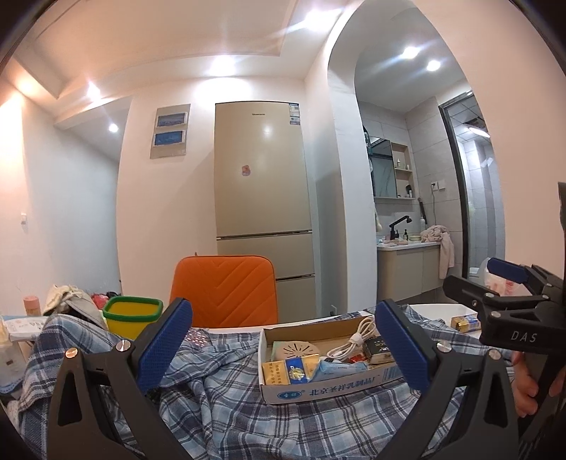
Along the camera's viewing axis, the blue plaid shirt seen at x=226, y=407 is 0.21 meters out.
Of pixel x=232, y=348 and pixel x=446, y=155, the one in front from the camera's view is pixel x=232, y=348.
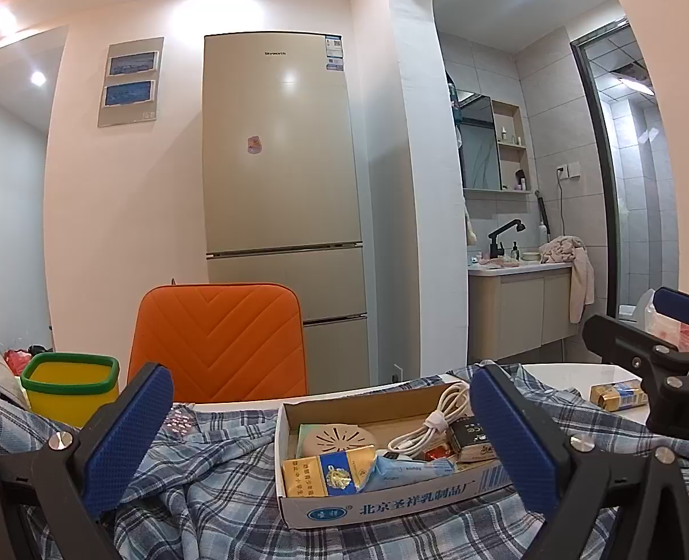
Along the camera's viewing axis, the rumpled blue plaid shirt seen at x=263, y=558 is 0.20 meters out.
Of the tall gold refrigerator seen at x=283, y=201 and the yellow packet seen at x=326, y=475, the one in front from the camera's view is the yellow packet.
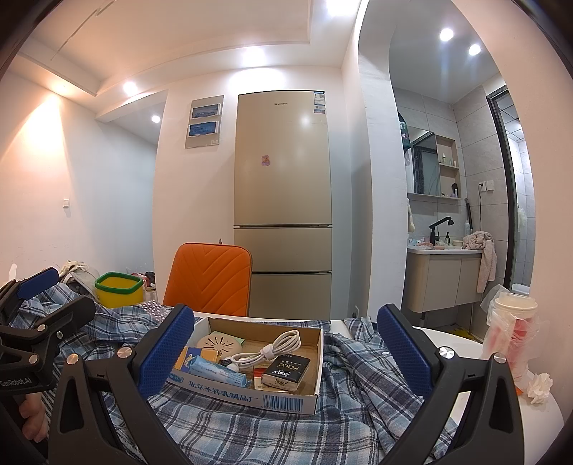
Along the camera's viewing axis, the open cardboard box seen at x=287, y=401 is 0.21 meters out.
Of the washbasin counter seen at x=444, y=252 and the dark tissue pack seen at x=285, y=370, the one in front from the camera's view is the dark tissue pack.
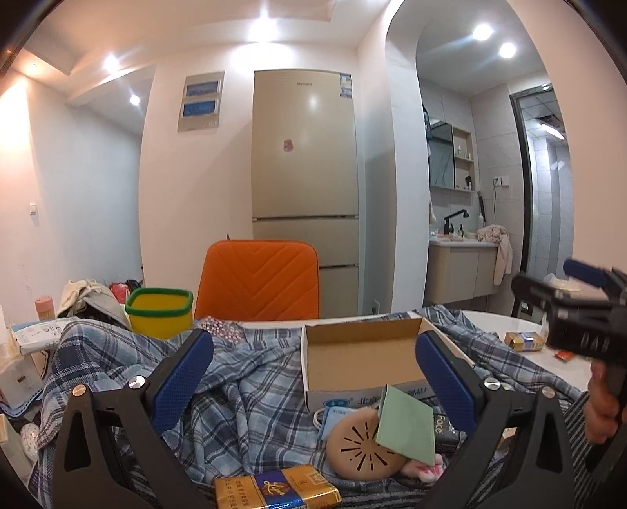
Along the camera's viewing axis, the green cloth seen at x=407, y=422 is 0.18 meters out.
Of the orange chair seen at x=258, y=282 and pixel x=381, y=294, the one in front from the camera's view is the orange chair seen at x=258, y=282.
